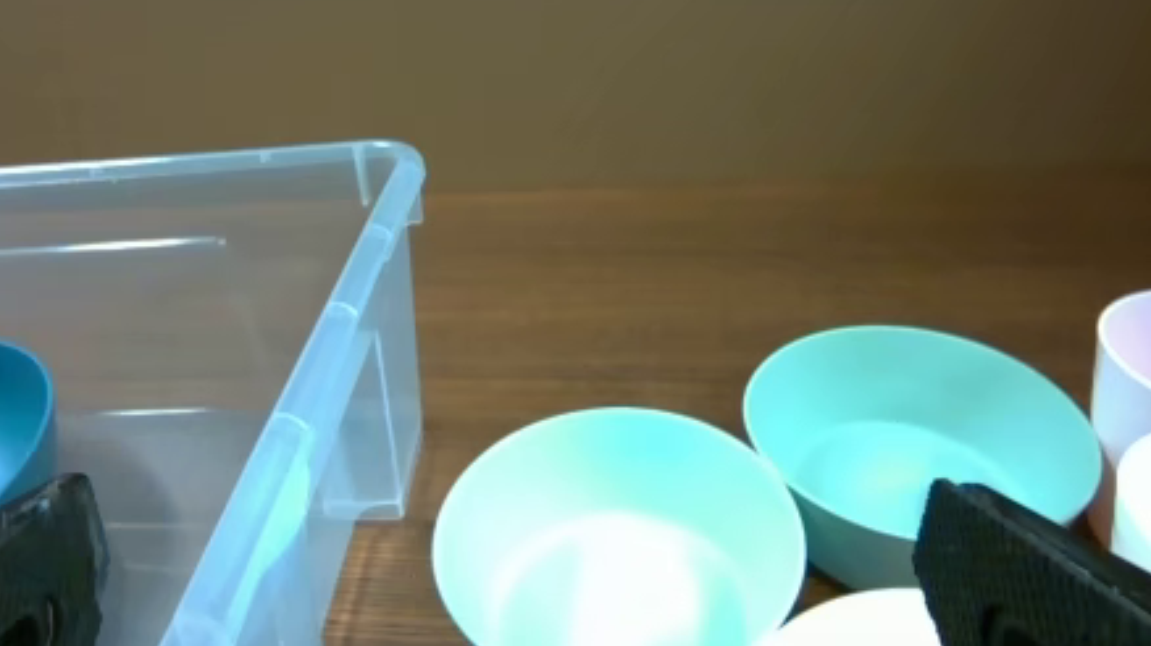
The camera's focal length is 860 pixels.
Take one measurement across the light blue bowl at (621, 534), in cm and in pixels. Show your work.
Real span: about 11.7 cm
Edge pixels: (434, 544), (802, 544)
Span in the image = 802 - 434 = 368 px
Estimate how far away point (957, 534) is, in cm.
8.8
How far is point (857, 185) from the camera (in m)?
0.60
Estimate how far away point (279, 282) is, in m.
0.38
